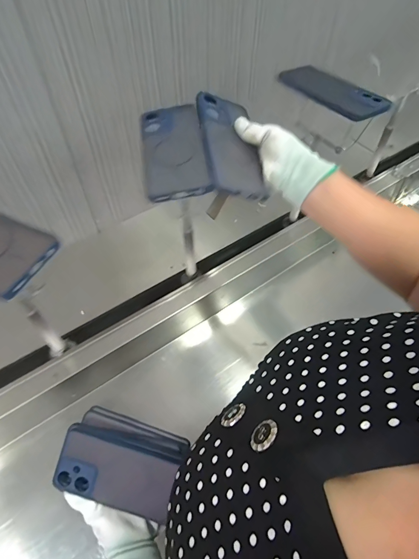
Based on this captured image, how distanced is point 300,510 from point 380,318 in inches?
6.38

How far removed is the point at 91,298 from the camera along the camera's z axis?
71.9 centimetres

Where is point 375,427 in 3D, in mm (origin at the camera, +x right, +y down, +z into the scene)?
(102, 90, 208)

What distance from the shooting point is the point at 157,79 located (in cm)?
57.1

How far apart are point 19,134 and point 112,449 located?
0.464 metres

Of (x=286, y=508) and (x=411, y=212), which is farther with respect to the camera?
(x=411, y=212)

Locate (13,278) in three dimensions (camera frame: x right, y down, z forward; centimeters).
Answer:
(-17.8, -0.1, 30.9)

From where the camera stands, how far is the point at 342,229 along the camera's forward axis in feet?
1.328

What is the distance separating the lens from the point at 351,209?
39.3 centimetres

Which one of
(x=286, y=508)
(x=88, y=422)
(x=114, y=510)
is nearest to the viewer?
(x=286, y=508)

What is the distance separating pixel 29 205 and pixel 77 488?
43.7cm

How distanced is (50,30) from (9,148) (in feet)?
0.551

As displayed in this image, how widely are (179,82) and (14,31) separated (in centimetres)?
26.3

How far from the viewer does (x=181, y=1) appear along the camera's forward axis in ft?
1.681

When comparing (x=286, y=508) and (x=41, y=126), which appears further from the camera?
(x=41, y=126)

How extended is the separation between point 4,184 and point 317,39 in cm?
69.0

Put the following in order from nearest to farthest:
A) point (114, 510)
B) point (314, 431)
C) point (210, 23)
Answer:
1. point (314, 431)
2. point (114, 510)
3. point (210, 23)

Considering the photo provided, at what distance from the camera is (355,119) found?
18.80 inches

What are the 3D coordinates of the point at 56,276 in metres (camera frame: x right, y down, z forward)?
(-0.302, -0.006, 0.671)

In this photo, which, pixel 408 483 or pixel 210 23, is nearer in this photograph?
pixel 408 483

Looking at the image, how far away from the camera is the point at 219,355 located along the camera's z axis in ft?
3.401

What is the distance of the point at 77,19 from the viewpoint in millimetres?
448

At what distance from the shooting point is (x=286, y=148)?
404 mm
